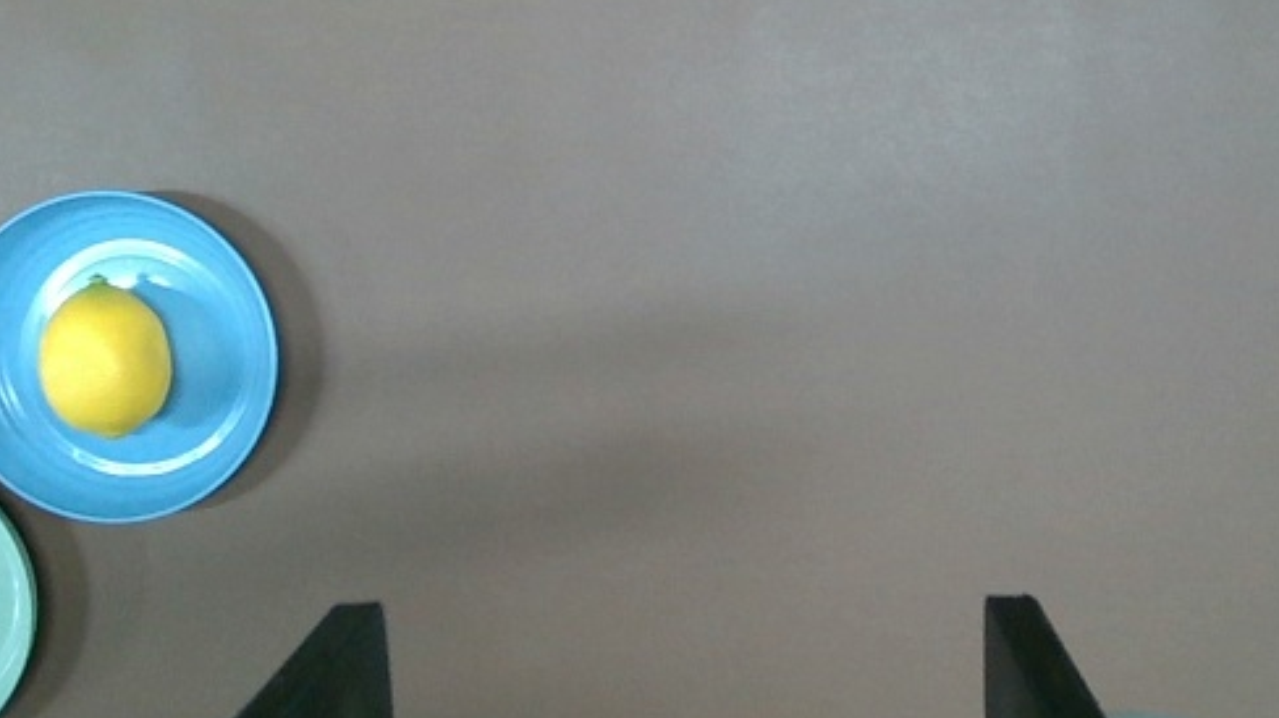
What's smaller in real life, the blue plate at pixel (148,245) or the lemon?
Answer: the lemon
relative to the lemon, is the blue plate at pixel (148,245) down or up in the photo
Answer: up
